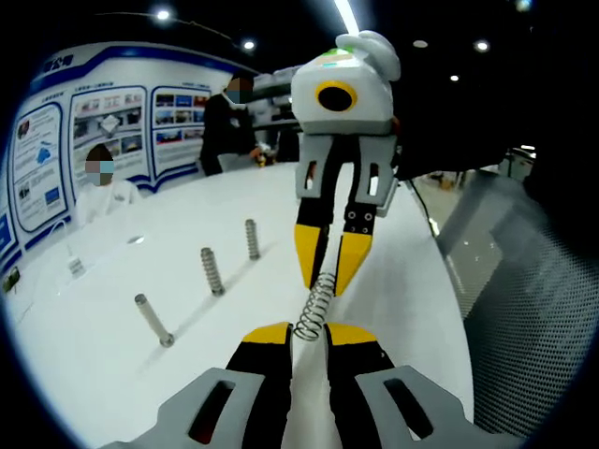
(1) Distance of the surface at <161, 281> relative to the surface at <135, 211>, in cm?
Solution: Straight line: 56.6 centimetres.
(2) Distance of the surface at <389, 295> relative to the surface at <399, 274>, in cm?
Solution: Straight line: 4.4 centimetres.
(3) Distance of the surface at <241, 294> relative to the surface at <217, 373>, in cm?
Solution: Straight line: 16.0 centimetres.
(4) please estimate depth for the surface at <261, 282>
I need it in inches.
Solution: Maybe 9.1 inches.
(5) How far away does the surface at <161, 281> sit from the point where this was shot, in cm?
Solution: Approximately 21.8 centimetres.
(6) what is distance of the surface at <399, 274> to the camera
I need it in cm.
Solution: Approximately 23.1 centimetres.
